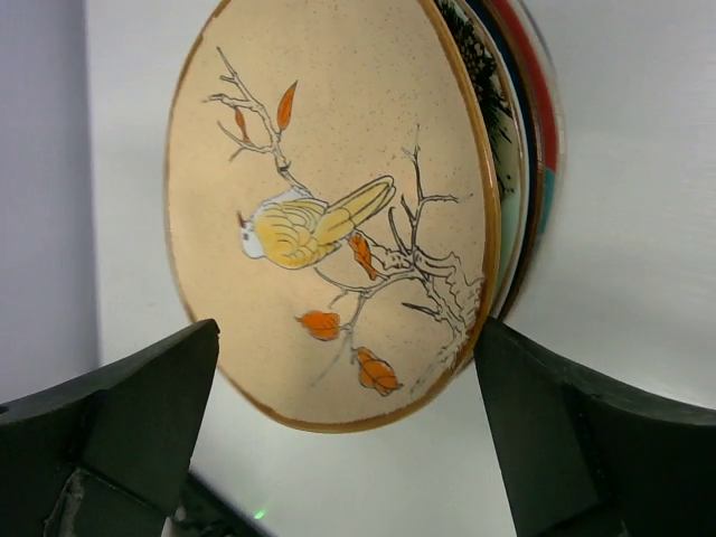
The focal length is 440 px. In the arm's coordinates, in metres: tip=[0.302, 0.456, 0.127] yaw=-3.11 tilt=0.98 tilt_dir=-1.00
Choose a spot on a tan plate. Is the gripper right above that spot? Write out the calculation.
Tan plate: pixel (333, 209)
Where the gripper would land: (397, 314)
Error right in the picture ≈ -0.032 m
Error up in the picture ≈ 0.043 m
Picture right, in the arm's axes = (cos(yaw), sin(yaw)) = (cos(-3.11), sin(-3.11)) = (-1.000, -0.032)
Picture up, in the arm's axes = (-sin(yaw), cos(yaw)) = (0.032, -1.000)
Move = error right × picture right + error up × picture up = -0.032 × (-1.000, -0.032) + 0.043 × (0.032, -1.000) = (0.033, -0.042) m
Goal = tip + move = (0.302, 0.456) + (0.033, -0.042) = (0.335, 0.414) m
Distance to move = √(0.033² + (-0.042)²) = 0.053 m
Lined up (within 0.02 m)? 0.053 ≥ 0.02, so no
